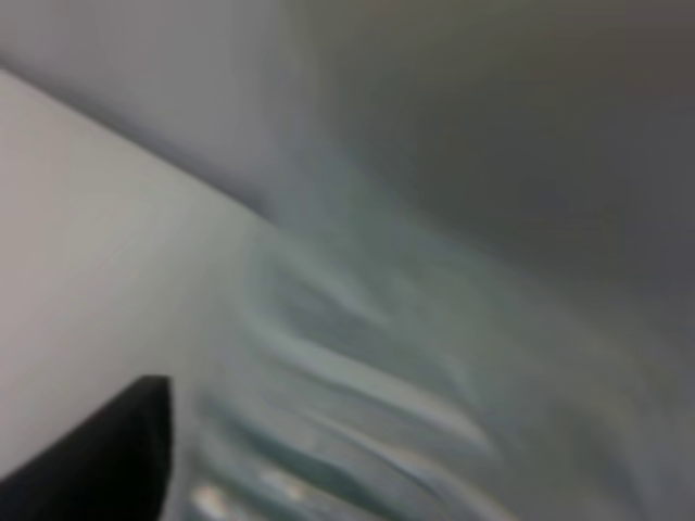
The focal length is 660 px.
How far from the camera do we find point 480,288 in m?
0.251

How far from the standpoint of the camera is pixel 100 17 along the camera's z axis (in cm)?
25.6

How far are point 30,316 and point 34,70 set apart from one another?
127 millimetres

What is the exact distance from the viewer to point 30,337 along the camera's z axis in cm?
21.3

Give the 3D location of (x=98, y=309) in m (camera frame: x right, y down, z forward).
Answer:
(-0.085, 0.017, 0.224)

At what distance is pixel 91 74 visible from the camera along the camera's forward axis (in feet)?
0.905

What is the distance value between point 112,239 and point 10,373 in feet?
0.201

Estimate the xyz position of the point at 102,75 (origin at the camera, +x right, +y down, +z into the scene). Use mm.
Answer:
(-101, -76, 274)

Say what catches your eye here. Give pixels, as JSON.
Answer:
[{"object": "blurred clear bottle", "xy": [369, 369]}]

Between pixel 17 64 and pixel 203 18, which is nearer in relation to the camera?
pixel 203 18

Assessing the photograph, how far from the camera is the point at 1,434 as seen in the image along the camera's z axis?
0.626ft

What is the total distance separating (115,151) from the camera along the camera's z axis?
276 millimetres

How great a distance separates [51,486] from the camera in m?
0.089

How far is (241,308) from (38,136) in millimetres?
119

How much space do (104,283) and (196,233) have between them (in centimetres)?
3.9

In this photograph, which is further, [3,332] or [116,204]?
[116,204]

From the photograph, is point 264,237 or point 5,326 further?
point 264,237

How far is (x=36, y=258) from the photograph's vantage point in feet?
0.766
